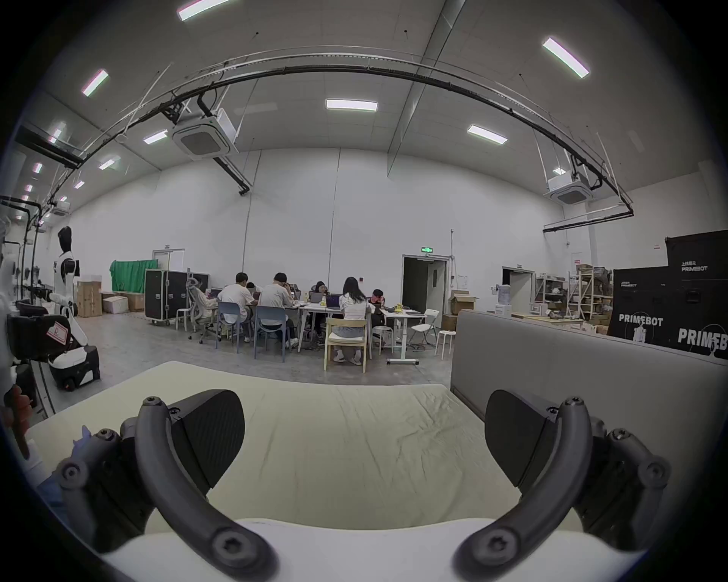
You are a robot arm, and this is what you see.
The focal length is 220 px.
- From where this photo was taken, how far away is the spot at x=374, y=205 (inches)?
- 239.8 inches.
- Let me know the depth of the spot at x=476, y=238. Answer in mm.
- 6466 millimetres.
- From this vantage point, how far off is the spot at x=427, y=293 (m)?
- 7.226 metres.
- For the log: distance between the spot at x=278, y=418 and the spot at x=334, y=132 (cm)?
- 677.7 centimetres.
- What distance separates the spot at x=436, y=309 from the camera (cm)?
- 678.3 centimetres.
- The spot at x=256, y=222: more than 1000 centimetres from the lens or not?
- No.
